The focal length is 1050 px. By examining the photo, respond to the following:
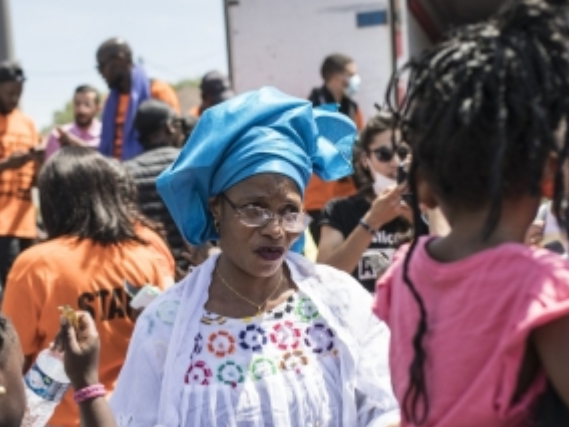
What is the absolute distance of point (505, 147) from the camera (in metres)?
1.38

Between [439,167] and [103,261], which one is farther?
[103,261]

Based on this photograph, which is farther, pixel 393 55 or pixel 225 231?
pixel 393 55

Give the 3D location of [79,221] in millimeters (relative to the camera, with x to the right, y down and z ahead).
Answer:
(-759, 30, 3847)

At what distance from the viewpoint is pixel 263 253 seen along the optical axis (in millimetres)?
2796

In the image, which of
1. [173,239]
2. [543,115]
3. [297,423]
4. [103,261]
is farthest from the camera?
[173,239]

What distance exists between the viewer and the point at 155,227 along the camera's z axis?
444cm

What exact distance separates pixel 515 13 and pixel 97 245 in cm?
257

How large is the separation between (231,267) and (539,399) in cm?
158

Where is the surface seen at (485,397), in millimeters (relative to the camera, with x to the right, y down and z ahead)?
(263, 241, 1368)

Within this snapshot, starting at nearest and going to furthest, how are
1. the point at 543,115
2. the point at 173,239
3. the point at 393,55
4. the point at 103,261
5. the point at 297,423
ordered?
the point at 543,115
the point at 297,423
the point at 103,261
the point at 173,239
the point at 393,55

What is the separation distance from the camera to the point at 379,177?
5.07m

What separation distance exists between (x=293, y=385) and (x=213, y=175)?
2.05 ft

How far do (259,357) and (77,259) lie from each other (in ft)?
4.09

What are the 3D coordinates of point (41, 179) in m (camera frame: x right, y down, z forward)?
(-0.92, -0.13, 3.94)

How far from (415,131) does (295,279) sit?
1433 mm

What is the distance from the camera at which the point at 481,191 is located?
4.73 feet

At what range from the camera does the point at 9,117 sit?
7.86 metres

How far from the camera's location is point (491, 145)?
140 cm

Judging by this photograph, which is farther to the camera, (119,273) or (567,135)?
(119,273)

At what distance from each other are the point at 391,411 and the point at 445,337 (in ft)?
4.01

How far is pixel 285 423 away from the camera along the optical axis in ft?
8.59

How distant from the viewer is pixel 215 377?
2679mm
